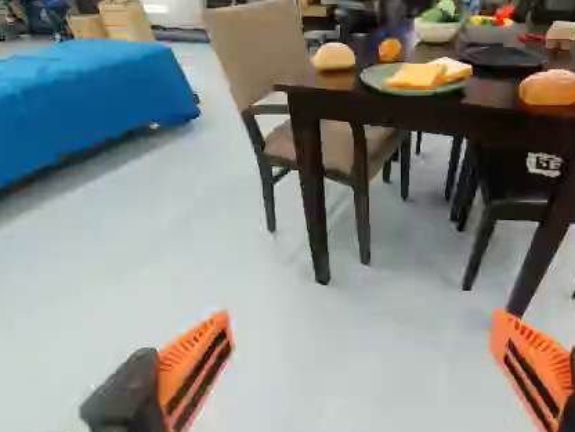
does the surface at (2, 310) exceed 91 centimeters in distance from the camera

Yes

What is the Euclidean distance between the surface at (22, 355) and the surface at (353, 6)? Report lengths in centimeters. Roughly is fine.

406

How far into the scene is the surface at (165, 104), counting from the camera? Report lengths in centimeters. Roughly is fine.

243

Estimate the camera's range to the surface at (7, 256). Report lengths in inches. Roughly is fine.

65

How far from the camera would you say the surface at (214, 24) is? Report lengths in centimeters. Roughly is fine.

107

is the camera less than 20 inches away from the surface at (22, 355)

No

